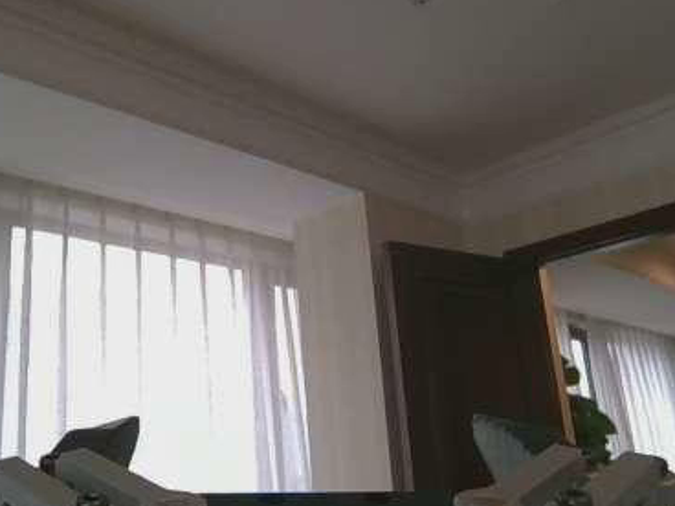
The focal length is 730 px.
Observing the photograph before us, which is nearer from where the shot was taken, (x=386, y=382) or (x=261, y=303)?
(x=386, y=382)

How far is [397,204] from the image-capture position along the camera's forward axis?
117.78 inches

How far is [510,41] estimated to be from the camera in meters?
2.330

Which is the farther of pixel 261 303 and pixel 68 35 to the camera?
pixel 261 303

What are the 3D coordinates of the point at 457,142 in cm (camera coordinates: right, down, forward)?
(49.3, -45.7, 304.7)

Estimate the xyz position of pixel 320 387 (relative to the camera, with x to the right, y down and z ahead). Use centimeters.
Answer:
(-6.8, 53.2, 285.5)

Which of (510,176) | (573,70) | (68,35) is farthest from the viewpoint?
(510,176)

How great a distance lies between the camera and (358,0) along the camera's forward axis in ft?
6.797

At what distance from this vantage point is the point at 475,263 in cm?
293.5

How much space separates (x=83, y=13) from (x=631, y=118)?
6.732ft

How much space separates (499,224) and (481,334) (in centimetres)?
60.1

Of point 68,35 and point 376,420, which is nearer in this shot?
point 68,35

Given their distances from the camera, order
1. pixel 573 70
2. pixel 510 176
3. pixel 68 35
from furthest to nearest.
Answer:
1. pixel 510 176
2. pixel 573 70
3. pixel 68 35

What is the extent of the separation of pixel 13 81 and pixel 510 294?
79.97 inches

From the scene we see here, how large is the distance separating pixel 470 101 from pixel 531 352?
103.8 centimetres

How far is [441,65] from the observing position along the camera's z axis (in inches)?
96.49

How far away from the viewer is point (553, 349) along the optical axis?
2979 millimetres

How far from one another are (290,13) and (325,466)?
1.649 m

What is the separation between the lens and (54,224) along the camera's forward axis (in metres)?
2.826

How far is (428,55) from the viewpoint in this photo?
7.814 feet

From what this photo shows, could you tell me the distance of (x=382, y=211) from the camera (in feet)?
9.567

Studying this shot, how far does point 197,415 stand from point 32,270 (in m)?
0.934

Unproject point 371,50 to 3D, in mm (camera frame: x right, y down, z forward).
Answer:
(107, -646, 2334)
